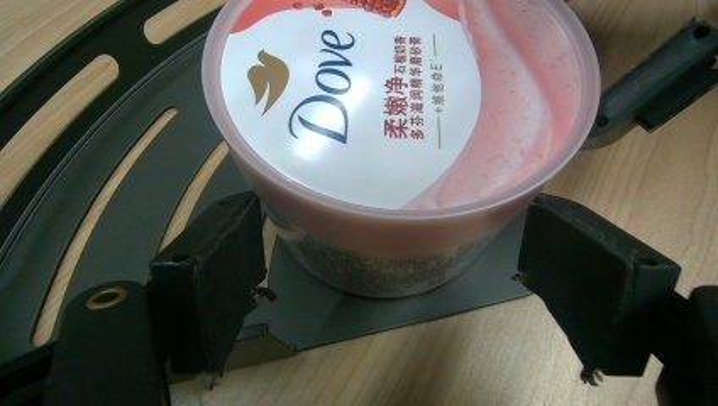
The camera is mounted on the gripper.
The tub seen at (398, 109) and the point at (449, 269): which of them is farther from the lens?
Answer:
The farther one is the point at (449, 269).
Find the distance between the point at (61, 241) and the camera. Answer in m.
Answer:
0.156 m.
Quick one: depth of the point at (21, 224), in m?
Answer:
Around 0.158 m.
From where this photo was taken, how far away is the point at (114, 120), in m?
Answer:
Roughly 0.188 m.
am i right that the point at (586, 356) is further from camera than the point at (160, 230)
Return a boolean.
Answer:
False
